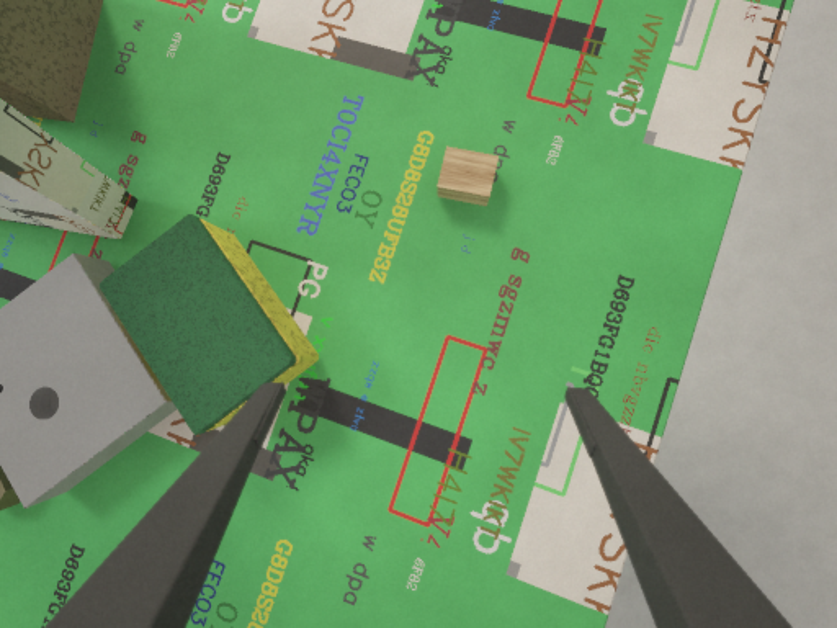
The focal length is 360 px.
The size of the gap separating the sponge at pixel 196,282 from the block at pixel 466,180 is 112 millimeters.
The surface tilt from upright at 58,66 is 0°.
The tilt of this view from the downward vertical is 6°.
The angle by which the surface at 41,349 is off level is 0°.
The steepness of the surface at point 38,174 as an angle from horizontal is 90°.
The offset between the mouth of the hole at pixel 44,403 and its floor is 11 millimeters.
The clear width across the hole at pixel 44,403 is 18 millimeters.
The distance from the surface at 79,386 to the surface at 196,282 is 97 millimeters.
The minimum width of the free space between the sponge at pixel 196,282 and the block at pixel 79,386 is 14 millimeters.
